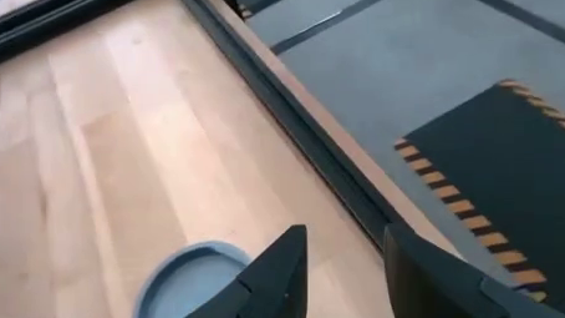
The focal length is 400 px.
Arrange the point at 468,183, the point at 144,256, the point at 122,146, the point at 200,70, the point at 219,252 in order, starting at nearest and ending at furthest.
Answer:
the point at 219,252 → the point at 144,256 → the point at 122,146 → the point at 200,70 → the point at 468,183

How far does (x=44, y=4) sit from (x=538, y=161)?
122.8cm

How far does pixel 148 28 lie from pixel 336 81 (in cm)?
123.9

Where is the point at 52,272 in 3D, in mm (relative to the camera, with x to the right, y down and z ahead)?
(-162, 81, 295)

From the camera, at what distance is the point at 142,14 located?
50.3 centimetres

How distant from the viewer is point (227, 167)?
316 millimetres

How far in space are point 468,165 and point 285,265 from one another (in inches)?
49.23

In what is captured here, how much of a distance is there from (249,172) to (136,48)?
0.785 feet

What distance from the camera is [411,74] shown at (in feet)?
5.148

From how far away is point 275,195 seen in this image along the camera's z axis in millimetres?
288

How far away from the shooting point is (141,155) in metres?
0.349

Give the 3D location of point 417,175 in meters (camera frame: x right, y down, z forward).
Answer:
(0.417, 0.050, 1.223)

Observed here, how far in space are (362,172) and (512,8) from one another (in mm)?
1780

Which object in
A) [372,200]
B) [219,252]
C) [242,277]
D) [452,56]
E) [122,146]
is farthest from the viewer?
[452,56]

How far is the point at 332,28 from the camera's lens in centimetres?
188.4

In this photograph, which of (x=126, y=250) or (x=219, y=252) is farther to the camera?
(x=126, y=250)

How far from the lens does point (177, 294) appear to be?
0.200 m

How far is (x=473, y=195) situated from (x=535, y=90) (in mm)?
530

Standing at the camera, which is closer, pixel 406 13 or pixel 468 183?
pixel 468 183

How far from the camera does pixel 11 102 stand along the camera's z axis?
450 millimetres

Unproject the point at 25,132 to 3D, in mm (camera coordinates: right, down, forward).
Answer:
(-247, -25, 410)

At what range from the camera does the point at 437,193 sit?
116.2 cm

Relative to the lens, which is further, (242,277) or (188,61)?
(188,61)
